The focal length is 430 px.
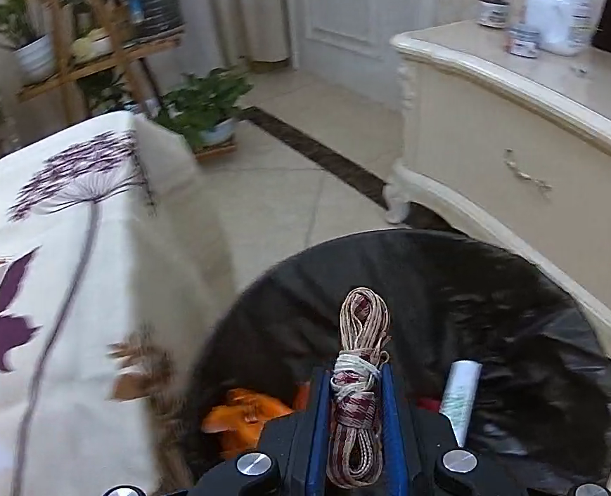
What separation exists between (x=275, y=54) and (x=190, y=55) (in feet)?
1.496

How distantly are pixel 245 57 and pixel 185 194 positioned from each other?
184.5cm

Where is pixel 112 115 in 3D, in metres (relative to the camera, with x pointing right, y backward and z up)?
(-0.202, -0.401, 0.137)

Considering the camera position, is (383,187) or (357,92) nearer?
(383,187)

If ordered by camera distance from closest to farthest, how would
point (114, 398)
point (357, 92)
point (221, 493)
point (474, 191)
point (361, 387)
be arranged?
point (221, 493) → point (361, 387) → point (114, 398) → point (474, 191) → point (357, 92)

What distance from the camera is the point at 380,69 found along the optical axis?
1.669m

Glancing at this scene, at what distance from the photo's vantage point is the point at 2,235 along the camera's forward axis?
276 mm

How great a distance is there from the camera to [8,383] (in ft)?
0.579

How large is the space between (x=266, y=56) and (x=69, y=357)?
7.087 ft

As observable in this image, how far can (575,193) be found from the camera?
0.641 m

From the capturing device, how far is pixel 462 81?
75.4cm

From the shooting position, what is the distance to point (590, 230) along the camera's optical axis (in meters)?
0.639

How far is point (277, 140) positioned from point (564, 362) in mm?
1450

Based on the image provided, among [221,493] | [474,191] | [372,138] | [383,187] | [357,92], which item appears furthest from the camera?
[357,92]

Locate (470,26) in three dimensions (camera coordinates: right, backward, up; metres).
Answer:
(0.377, -0.884, 0.540)

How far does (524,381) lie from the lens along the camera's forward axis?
0.942ft

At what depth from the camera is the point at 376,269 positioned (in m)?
0.329

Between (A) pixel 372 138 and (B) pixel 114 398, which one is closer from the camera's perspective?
(B) pixel 114 398

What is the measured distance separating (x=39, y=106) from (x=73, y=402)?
6.004ft

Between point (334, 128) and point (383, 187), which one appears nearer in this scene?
point (383, 187)

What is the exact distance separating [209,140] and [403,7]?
33.50 inches

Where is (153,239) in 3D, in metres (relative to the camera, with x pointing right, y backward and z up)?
(-0.107, -0.291, 0.007)

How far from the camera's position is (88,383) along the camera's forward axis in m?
0.174
